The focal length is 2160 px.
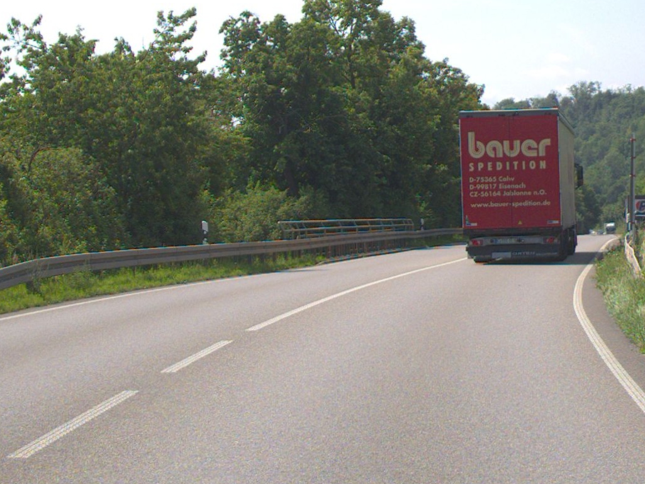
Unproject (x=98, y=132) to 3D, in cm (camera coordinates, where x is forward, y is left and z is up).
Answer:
(5471, 565, 275)

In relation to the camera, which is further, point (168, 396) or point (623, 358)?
point (623, 358)

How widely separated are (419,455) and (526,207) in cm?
4219

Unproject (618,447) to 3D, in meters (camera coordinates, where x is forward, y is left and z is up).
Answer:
(12.79, -1.76, -1.21)

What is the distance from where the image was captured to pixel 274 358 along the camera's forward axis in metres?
19.8

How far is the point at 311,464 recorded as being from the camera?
12.0 meters

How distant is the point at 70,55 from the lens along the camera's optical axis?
185 ft

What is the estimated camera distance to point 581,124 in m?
53.8

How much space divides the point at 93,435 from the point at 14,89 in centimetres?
4580

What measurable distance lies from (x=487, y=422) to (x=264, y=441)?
5.86 feet

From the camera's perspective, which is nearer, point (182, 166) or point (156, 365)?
point (156, 365)

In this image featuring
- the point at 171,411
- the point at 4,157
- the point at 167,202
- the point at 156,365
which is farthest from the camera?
the point at 167,202

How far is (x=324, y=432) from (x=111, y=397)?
2.80m

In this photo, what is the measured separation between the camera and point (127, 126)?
56130 millimetres

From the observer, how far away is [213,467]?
11804 mm

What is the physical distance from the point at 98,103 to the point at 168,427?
42.1 m

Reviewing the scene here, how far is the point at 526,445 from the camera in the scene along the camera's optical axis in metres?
12.9

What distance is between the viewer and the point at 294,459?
40.2ft

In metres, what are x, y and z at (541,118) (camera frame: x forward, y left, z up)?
(54.00, -5.50, 3.10)

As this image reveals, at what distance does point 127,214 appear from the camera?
52423 mm

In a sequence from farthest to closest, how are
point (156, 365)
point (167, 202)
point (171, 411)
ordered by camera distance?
point (167, 202) > point (156, 365) > point (171, 411)

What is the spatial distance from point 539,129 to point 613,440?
4131 centimetres

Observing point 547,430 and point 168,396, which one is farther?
point 168,396
